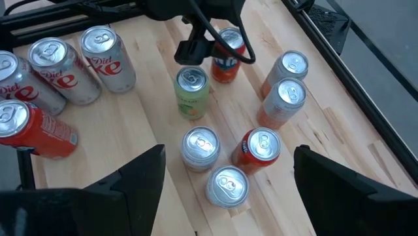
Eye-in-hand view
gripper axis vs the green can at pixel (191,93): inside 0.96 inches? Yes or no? no
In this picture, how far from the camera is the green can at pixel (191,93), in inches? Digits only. 14.6
